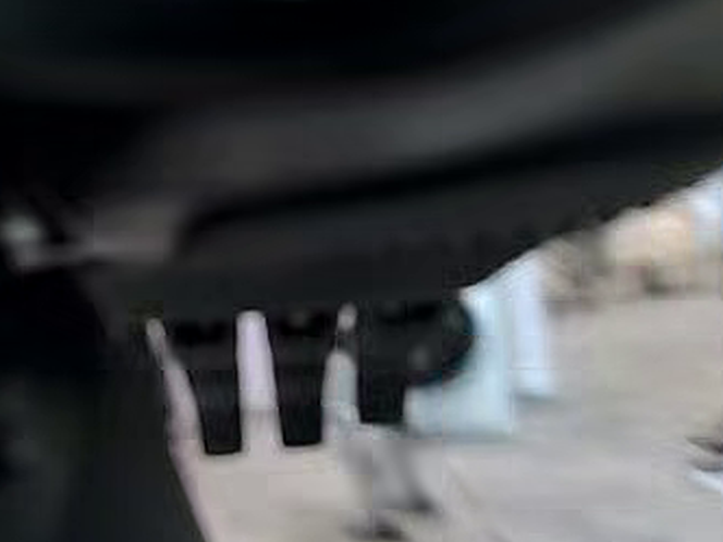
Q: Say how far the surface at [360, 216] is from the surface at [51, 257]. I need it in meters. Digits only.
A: 0.028
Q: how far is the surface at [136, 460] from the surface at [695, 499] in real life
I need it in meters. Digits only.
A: 1.394
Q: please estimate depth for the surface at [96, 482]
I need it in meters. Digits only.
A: 0.057
